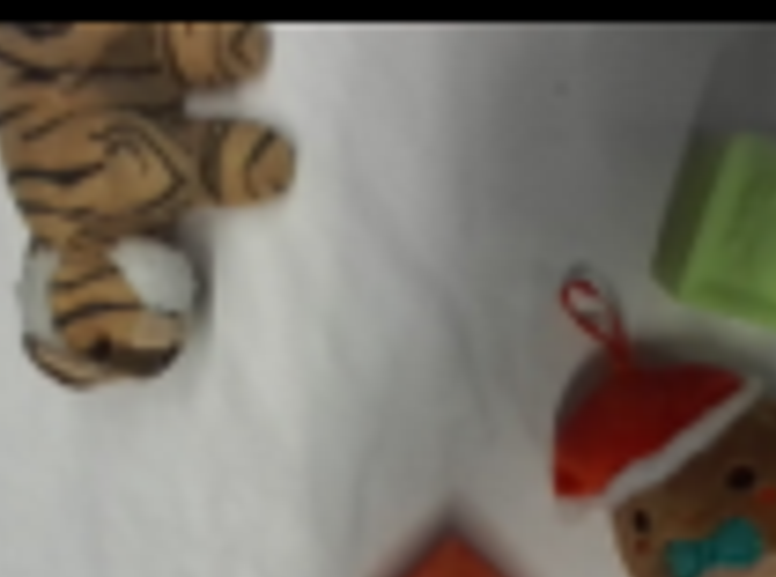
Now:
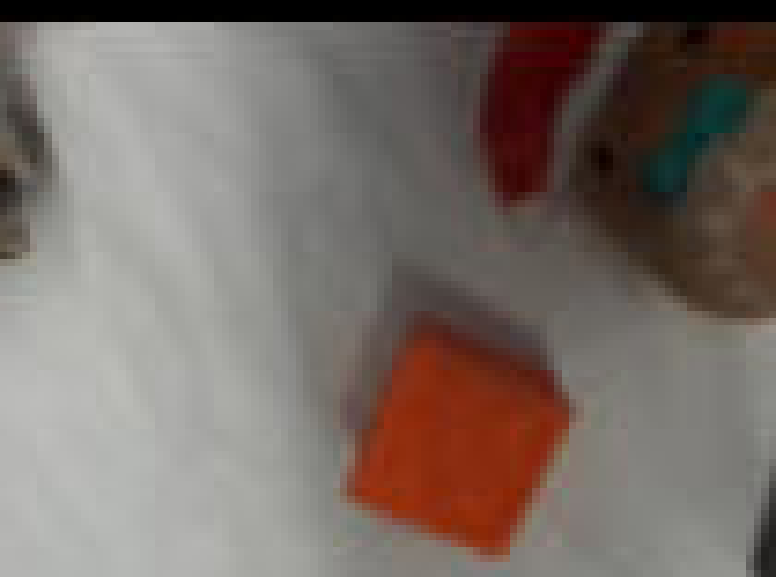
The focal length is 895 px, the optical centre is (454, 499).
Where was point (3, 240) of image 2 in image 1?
[150, 375]
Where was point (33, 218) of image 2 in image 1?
[174, 348]
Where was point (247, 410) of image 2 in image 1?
[288, 552]
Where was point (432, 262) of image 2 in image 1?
[481, 500]
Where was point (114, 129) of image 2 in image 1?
[269, 310]
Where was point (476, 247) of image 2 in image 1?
[520, 502]
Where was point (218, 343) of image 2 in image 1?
[285, 495]
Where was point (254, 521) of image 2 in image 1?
out of view
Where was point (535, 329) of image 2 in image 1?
out of view
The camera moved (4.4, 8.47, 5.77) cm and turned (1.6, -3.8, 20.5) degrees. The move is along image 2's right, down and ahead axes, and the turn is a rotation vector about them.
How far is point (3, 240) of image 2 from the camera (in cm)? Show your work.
Same point in image 1: (150, 375)
Lens distortion: small
Without the rotation = (150, 375) rotated by (-1.6, 3.8, -20.5) degrees = (195, 503)
Shift in y = 503 − 240 = 263 px
Pixels from centre = 503 − 499 = 4 px
Depth = (focal length × move down − pixels from centre × move ahead) ÷ shift = (895 × 8.47 − 4 × 5.77) ÷ 263 = (7580.65 − 23.08) ÷ 263 = 7557.57 ÷ 263 = 28.7 cm
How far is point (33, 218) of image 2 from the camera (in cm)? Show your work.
Same point in image 1: (174, 348)
Lens distortion: small
Without the rotation = (174, 348) rotated by (-1.6, 3.8, -20.5) degrees = (208, 470)
Shift in y = 470 − 218 = 252 px
Pixels from centre = 470 − 499 = -29 px
Depth = (focal length × move down − pixels from centre × move ahead) ÷ shift = (895 × 8.47 − (-29) × 5.77) ÷ 252 = (7580.65 − (-167.33)) ÷ 252 = 7747.98 ÷ 252 = 30.7 cm
